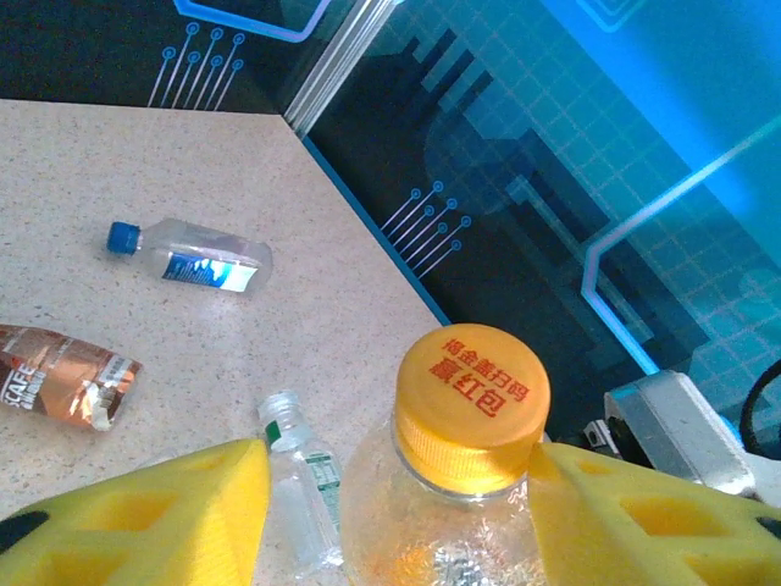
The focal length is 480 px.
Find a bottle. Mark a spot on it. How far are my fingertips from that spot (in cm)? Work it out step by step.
Where the fingertips would meet: at (396, 466), depth ≈ 9.3 cm
Bottle: at (177, 250), depth ≈ 47.2 cm
Ahead = object depth - fingertip depth = 47.2 - 9.3 = 37.9 cm
Right of the fingertips ≈ -21.4 cm
Down from the fingertips ≈ -7.6 cm
Straight-line distance = sqrt(ahead^2 + right^2 + down^2) = sqrt(37.9^2 + (-21.4)^2 + (-7.6)^2) = 44.2 cm
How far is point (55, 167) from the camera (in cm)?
49.7
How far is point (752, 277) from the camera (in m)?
0.580
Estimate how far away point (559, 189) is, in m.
0.672
